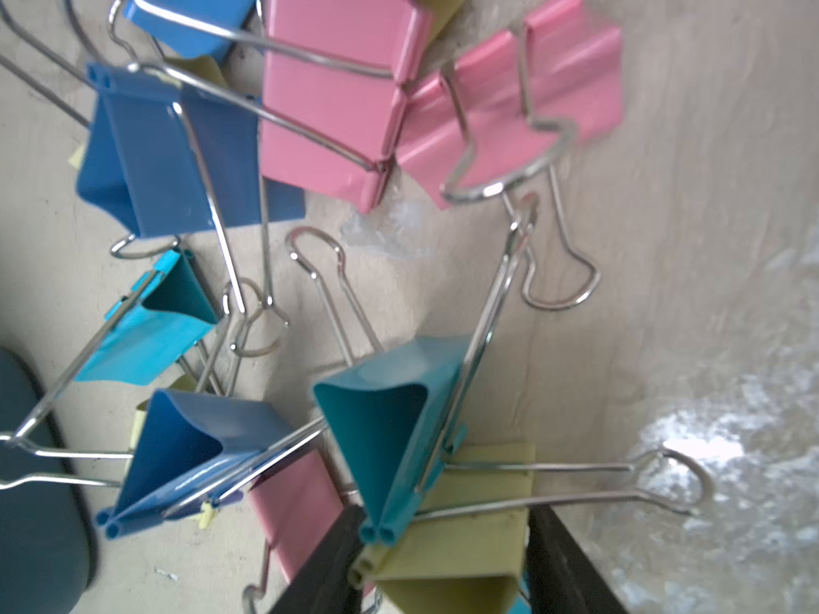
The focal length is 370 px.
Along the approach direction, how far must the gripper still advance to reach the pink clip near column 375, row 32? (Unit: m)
Around 0.041 m
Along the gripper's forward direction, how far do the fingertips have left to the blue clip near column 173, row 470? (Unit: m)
Around 0.008 m
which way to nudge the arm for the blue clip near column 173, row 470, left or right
Left
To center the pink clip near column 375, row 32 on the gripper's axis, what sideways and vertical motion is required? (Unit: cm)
Left 1.8 cm; up 10.6 cm
